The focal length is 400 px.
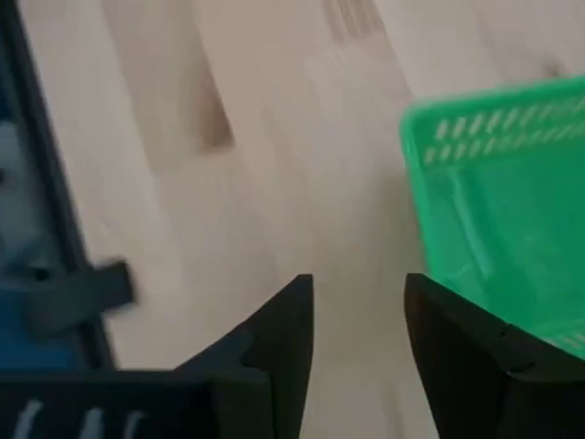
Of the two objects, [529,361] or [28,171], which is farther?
[28,171]

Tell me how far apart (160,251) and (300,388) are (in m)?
0.14

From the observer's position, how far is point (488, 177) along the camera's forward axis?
191 millimetres

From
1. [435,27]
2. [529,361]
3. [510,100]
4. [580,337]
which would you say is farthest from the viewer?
[435,27]

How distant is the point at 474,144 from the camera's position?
6.79 inches

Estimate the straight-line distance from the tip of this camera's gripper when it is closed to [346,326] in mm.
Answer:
91

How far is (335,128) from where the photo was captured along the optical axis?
0.20 metres

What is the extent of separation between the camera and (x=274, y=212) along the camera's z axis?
0.20 m

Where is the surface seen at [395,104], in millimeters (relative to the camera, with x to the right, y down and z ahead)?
(54, -60, 202)

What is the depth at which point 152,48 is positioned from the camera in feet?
0.72

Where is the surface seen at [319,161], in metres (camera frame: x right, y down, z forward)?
(0.015, -0.030, 0.203)

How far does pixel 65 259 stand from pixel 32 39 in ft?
0.41

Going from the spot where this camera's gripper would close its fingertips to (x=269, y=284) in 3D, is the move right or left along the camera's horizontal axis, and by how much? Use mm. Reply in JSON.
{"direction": "left", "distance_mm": 30}

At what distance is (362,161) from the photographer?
20.0 cm

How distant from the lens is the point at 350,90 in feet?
0.67

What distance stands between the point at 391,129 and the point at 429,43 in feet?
0.17

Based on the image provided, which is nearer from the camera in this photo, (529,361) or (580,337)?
(529,361)

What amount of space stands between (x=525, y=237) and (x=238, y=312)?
0.483 feet

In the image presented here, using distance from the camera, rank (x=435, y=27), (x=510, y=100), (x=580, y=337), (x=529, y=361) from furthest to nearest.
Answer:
(x=435, y=27) → (x=580, y=337) → (x=510, y=100) → (x=529, y=361)

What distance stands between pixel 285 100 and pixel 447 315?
15.8 centimetres

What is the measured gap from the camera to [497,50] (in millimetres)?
200

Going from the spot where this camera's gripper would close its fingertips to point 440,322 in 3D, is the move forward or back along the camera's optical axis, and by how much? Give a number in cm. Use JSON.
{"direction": "back", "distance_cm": 2.9}

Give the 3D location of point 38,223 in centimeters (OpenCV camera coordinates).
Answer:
(-13.3, 0.2, 21.7)

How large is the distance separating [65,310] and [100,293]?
1.8 centimetres

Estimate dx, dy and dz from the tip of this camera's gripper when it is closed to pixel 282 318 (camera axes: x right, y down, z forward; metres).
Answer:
(-0.021, 0.000, -0.032)

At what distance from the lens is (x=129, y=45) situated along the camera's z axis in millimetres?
221

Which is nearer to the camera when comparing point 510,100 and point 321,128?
point 510,100
